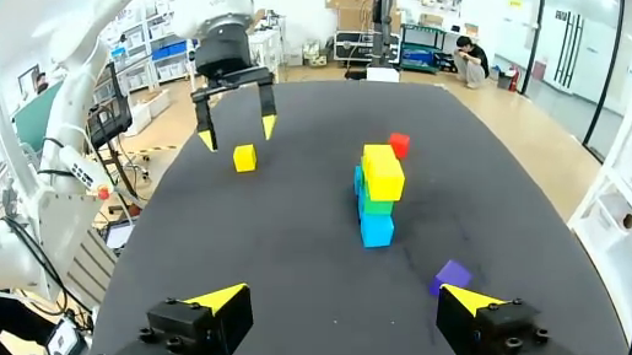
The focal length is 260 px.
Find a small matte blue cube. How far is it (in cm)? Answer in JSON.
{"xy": [377, 227], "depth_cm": 27.6}
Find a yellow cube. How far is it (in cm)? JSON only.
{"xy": [383, 170], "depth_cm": 25.1}
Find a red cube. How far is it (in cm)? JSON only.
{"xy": [399, 141], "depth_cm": 41.3}
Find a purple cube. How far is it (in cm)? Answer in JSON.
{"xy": [453, 274], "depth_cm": 23.2}
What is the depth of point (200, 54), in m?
0.263
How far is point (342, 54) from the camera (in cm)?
340.6
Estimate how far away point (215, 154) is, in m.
0.421
